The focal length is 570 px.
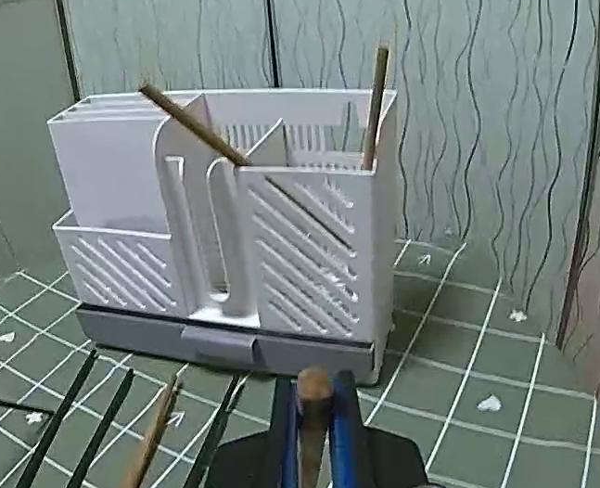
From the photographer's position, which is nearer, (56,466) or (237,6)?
(56,466)

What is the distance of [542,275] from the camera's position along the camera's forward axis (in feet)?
2.453

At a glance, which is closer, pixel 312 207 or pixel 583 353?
pixel 312 207

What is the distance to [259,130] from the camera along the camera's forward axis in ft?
1.295

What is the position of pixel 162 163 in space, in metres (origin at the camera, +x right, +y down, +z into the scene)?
(-0.084, -0.050, 0.342)

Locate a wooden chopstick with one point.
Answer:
(311, 445)

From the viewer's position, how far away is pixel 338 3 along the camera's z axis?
2.319 feet

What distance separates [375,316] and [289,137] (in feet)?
0.445

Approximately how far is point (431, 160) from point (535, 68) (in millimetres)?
196

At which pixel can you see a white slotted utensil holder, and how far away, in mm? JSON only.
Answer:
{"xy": [230, 230], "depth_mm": 354}

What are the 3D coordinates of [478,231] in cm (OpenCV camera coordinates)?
(24.8, -1.8, 76.9)

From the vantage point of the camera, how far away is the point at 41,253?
1.023m

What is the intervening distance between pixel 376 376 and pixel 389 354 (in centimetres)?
3.2

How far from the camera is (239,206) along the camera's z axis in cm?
34.0

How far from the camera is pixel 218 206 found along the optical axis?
34.5cm

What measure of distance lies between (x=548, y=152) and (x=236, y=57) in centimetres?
46.5

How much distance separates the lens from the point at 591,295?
28.05 inches

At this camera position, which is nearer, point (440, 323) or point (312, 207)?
point (312, 207)

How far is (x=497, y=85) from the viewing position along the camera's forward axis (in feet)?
2.161
